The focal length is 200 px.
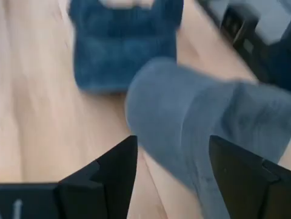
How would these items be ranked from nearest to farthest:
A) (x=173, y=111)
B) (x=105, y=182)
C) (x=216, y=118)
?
(x=105, y=182)
(x=216, y=118)
(x=173, y=111)

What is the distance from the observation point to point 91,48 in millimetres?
274

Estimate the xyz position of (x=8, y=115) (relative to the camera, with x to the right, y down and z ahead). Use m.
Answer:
(-0.185, 0.008, 0.274)

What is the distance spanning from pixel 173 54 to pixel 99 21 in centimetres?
11.7

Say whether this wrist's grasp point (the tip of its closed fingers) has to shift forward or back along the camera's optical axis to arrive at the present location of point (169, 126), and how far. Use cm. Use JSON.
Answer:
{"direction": "forward", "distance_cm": 11.4}

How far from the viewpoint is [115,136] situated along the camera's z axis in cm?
25.4

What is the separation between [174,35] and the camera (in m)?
0.314

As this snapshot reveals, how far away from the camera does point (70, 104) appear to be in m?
0.278

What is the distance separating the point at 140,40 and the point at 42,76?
0.514 ft

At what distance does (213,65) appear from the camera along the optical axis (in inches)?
11.77

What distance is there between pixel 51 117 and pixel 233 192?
0.828 feet

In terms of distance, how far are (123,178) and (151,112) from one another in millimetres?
158

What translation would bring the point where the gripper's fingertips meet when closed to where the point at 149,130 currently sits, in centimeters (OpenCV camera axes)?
(-1.2, 0.5, 12.7)

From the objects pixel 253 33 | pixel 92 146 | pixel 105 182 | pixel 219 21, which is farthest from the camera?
pixel 219 21

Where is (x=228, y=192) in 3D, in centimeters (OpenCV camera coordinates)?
(3.6, 3.6, 8.2)

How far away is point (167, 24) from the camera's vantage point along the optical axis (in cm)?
30.4

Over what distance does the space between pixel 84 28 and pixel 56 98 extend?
0.109 meters

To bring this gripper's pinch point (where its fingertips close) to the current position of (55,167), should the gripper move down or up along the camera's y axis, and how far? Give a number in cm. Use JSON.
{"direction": "down", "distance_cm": 4.9}

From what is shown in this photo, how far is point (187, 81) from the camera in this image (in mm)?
232

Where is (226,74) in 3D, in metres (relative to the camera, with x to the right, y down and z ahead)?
(0.124, -0.053, 0.290)

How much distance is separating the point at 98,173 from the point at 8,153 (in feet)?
0.795

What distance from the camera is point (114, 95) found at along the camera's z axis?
0.923ft

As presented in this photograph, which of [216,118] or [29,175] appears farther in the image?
[29,175]

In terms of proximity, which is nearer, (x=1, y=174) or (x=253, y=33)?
(x=1, y=174)

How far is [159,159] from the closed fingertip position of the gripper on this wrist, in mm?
130

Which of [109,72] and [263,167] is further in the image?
[109,72]

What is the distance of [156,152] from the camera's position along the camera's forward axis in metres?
0.233
